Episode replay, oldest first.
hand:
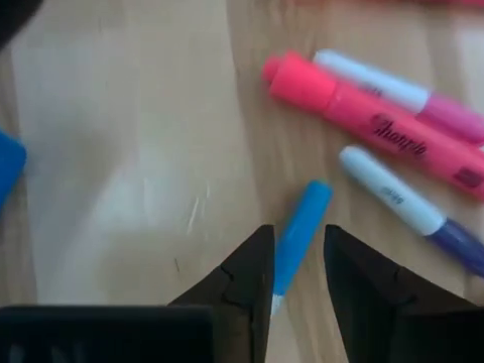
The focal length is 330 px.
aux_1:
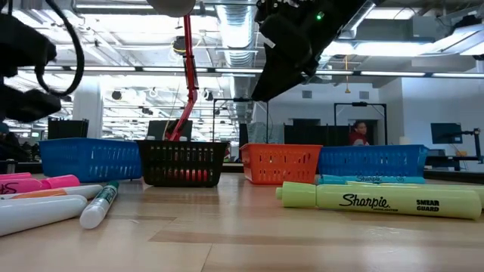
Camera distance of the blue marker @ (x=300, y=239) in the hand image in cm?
12.9

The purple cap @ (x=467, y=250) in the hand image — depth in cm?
12.8

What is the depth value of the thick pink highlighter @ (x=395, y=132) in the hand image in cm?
12.7

